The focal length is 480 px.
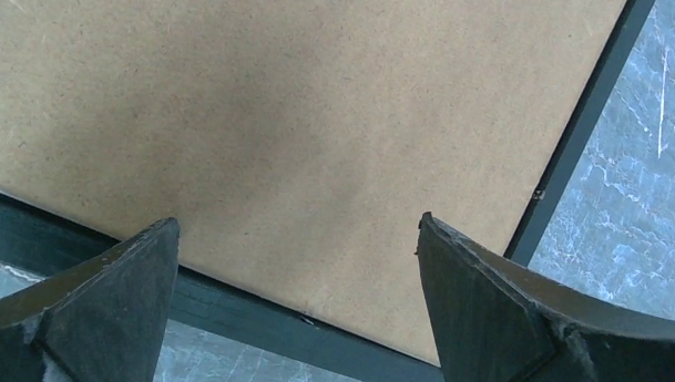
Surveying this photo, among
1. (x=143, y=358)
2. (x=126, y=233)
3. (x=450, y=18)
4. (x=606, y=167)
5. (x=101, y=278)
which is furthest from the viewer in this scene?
(x=606, y=167)

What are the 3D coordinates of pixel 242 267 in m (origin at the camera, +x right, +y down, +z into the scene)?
(-0.035, 0.028, 0.173)

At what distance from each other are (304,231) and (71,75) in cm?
9.7

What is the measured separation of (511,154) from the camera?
23.9cm

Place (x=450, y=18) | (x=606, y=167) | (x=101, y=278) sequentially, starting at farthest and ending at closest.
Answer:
(x=606, y=167) → (x=450, y=18) → (x=101, y=278)

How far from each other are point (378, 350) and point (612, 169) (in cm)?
18.7

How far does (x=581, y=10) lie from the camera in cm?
24.4

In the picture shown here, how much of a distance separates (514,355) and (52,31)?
14.1 centimetres

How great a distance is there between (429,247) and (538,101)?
0.138 meters

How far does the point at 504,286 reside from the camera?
92 millimetres

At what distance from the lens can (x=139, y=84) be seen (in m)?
0.144

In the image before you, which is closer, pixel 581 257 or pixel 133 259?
pixel 133 259

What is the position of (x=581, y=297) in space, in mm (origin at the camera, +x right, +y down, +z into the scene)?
(44, 19, 91)

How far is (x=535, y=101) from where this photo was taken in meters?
0.240

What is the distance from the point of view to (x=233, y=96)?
0.161 m

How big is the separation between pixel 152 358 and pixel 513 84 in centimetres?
19.2

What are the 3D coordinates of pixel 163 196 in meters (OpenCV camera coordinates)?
(-0.057, 0.002, 0.154)

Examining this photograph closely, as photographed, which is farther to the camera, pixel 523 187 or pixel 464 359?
pixel 523 187

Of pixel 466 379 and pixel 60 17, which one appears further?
pixel 60 17

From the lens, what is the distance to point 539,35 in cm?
23.1

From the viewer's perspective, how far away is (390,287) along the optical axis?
8.51 inches

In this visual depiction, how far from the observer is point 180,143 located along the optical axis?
0.504ft

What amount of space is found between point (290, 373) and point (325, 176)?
0.280 ft
